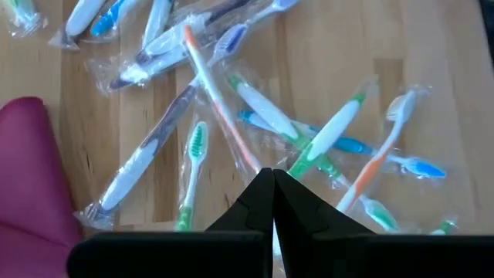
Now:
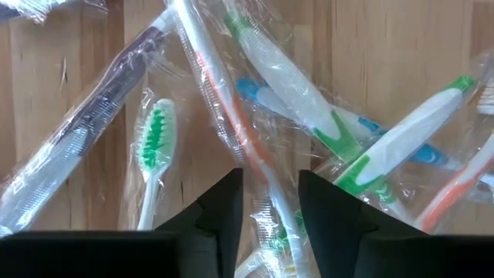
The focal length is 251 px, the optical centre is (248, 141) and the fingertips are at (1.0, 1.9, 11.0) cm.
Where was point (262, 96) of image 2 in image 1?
[252, 118]
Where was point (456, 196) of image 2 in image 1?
[374, 168]
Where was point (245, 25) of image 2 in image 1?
[239, 81]
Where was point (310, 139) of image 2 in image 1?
[284, 142]
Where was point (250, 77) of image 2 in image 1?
[245, 108]
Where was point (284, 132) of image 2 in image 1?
[268, 139]
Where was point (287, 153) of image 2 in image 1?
[270, 151]
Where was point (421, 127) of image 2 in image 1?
[339, 124]
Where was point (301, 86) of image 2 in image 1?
[272, 109]
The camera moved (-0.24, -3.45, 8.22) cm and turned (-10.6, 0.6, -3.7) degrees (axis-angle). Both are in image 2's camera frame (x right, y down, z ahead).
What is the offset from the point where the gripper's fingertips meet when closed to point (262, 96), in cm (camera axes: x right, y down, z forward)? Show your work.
Match in image 1: (252, 118)
Lens distortion: small
Without the rotation = (252, 118) rotated by (10.6, -0.6, 3.7) degrees = (253, 70)
Shift in y = 70 − 96 = -26 px
Pixels from centre = 70 − 141 = -71 px
Depth = (focal length × move down − pixels from centre × move ahead) / shift = (251 × (-3.45) − (-71) × 8.22) / (-26) = (-865.95 − (-583.62)) / (-26) = -282.33 / (-26) = 10.9 cm
Right of the camera = (x − centre x) × depth / focal length = (262 − 248) × 10.9 / 251 = 0.6 cm
Down from the camera = (y − centre y) × depth / focal length = (96 − 141) × 10.9 / 251 = -2.0 cm
Offset = (right, down, depth) − fingertips = (0.6, -2.0, 10.9) − (1.0, 1.9, 11.0) = (-0.4, -3.9, -0.1) cm
If I closed now, would that point be between the fingertips? no
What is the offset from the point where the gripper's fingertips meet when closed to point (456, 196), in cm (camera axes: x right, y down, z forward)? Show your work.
Match in image 1: (374, 168)
Lens distortion: small
Without the rotation = (374, 168) rotated by (10.6, -0.6, 3.7) degrees = (370, 129)
Shift in x = 370 − 456 = -86 px
Pixels from centre = 370 − 248 = 122 px
Depth = (focal length × move right − pixels from centre × move ahead) / shift = (251 × (-0.24) − 122 × 8.22) / (-86) = (-60.24 − 1002.84) / (-86) = -1063.08 / (-86) = 12.4 cm
Right of the camera ≈ 10.5 cm
Down from the camera ≈ 2.8 cm
Offset = (right, down, depth) − fingertips = (10.5, 2.8, 12.4) − (1.0, 1.9, 11.0) = (9.5, 0.9, 1.4) cm
If I closed now, would that point be between the fingertips? no
